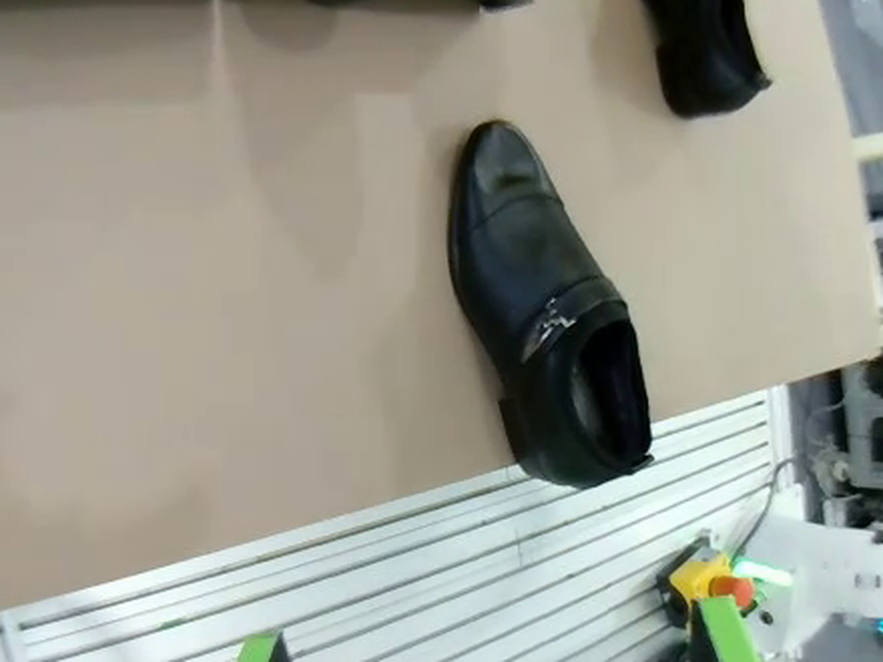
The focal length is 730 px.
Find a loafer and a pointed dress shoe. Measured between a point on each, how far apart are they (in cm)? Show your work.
Loafer: pixel (699, 27), depth ≈ 59.5 cm
Pointed dress shoe: pixel (550, 305), depth ≈ 48.1 cm
Difference across the image ≈ 33.5 cm
Depth difference = 59.5 - 48.1 = 11.4 cm
Distance = √(difference across the image² + depth difference²) = √(33.5² + 11.4²) = 35.4 cm
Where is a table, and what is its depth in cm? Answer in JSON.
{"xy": [141, 338], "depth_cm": 38.8}
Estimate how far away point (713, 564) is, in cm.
84.0
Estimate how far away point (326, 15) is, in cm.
44.5
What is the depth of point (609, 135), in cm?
60.9
